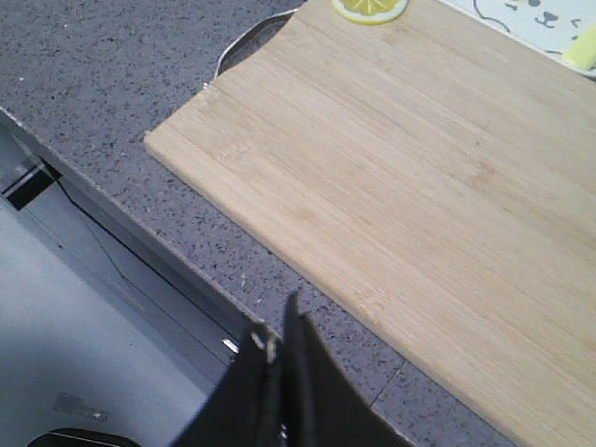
Estimate depth: the spot at x=332, y=155. (Unit: meters) Round it. 0.36
The spot at x=332, y=155 to the spot at x=361, y=0, how far in meters? Round it. 0.14
Where along the depth axis is the spot at x=555, y=294, counting from the camera in meters? Round it. 0.32
How far away from the viewer does the spot at x=378, y=166 sit in meters? Round it. 0.36
So how far away from us is the spot at x=349, y=230 in this picture in meters? Round it. 0.34
Has the spot at x=361, y=0 got more than 0.2 m of space between it and the camera? Yes
I'd like to know the distance between the spot at x=378, y=166 and the spot at x=471, y=291. (Unit: meters) Round it. 0.10
